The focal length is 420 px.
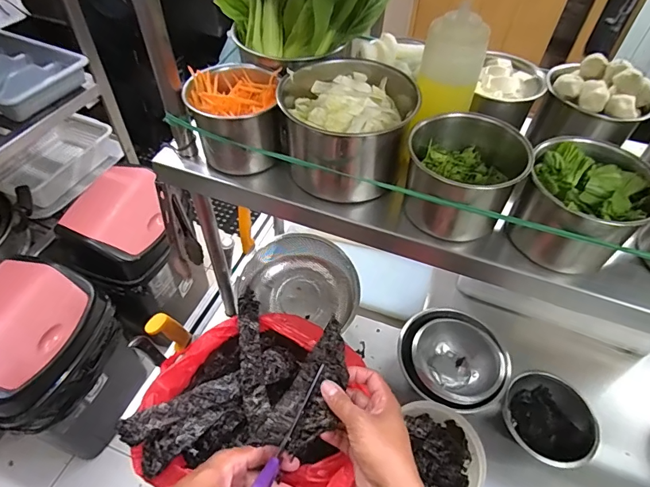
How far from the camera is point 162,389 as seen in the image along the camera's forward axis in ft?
1.773

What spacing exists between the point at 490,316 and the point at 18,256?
1.281 metres

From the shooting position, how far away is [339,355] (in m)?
0.499

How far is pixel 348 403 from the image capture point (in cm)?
45.5

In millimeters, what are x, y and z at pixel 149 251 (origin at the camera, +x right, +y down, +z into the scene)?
(-561, 25, 1330)

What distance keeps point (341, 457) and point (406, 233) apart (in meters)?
0.284

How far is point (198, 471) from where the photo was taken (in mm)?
419

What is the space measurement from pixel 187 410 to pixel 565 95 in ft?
1.933

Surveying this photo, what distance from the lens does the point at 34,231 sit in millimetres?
1416

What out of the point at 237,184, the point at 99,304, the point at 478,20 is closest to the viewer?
the point at 478,20

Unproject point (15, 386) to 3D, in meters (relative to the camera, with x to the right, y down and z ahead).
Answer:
(-0.757, 0.348, 1.016)

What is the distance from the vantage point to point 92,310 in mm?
1181

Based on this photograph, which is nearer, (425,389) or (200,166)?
(200,166)

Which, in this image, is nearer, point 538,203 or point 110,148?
point 538,203

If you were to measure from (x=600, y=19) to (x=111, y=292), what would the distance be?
2545mm

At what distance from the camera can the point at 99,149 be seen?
1.534 meters

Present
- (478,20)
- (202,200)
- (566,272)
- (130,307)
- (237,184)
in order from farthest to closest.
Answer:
(130,307) > (202,200) > (237,184) > (566,272) > (478,20)

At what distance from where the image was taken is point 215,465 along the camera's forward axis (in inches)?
16.80

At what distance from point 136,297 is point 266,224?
62.7 centimetres

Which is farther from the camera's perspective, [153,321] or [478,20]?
[153,321]

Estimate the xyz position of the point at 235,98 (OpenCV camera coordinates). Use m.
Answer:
(-0.111, -0.178, 0.512)

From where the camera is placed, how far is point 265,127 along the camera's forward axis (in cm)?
48.7

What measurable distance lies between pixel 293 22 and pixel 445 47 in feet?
0.584
